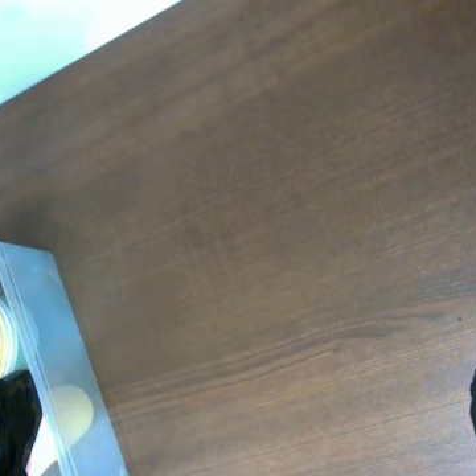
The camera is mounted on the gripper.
Operator: Teleop check — nudging the hand 700 mm forward, would it still be short of the container at (5, 270)? True or false?
Robot: False.
Operator: how far left-right is the container at (5, 270) relative to the hand
No need to be exact.
Robot: 231 mm left.
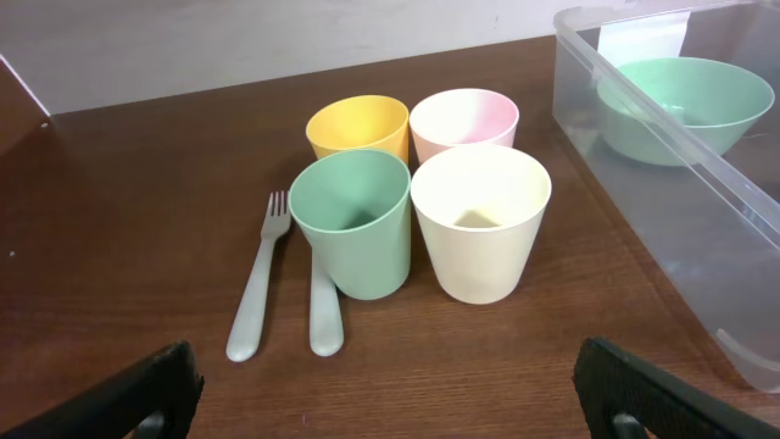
Operator: Teleop check — nudging the hand 600 mm forward, would it still be short of the pale green bowl at (713, 95)? True or false?
Robot: False.
Operator: how far left-right is the container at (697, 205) relative to the hand
No need to be exact.
Robot: 168 mm right.
